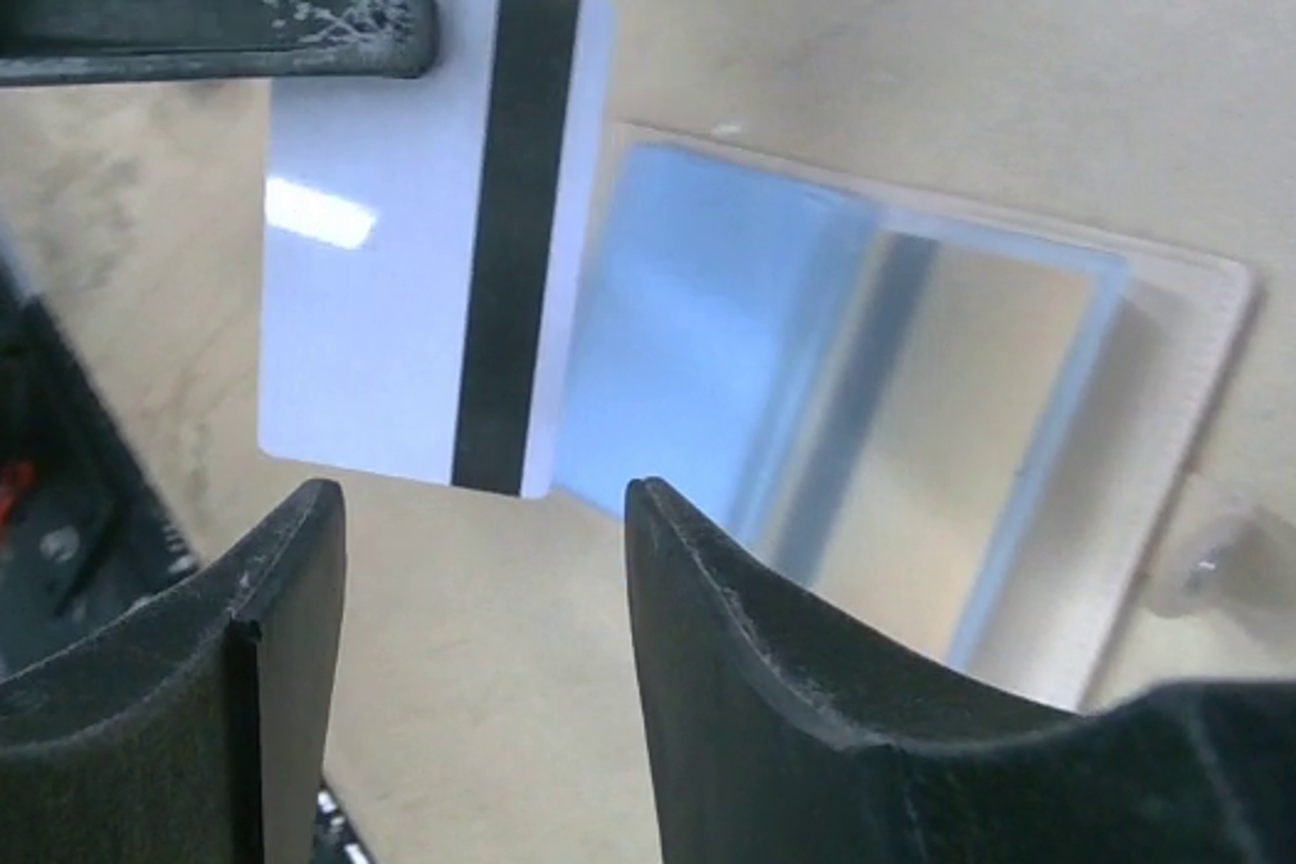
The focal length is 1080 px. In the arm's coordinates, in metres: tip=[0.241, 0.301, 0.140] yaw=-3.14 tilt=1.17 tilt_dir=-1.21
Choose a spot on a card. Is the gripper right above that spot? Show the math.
Card: pixel (433, 171)
Spot straight below the gripper: (842, 516)
Error right in the image ≈ -0.017 m
Error up in the image ≈ 0.053 m
Image right, in the arm's axes = (cos(yaw), sin(yaw)) = (cos(-3.14), sin(-3.14)) = (-1.000, -0.002)
Image up, in the arm's axes = (-sin(yaw), cos(yaw)) = (0.002, -1.000)
Move = error right × image right + error up × image up = -0.017 × (-1.000, -0.002) + 0.053 × (0.002, -1.000) = (0.017, -0.053) m
Goal = tip + move = (0.241, 0.301) + (0.017, -0.053) = (0.258, 0.248) m
Distance to move = √(0.017² + (-0.053)²) = 0.056 m
Lined up (within 0.02 m)? 0.056 ≥ 0.02, so no
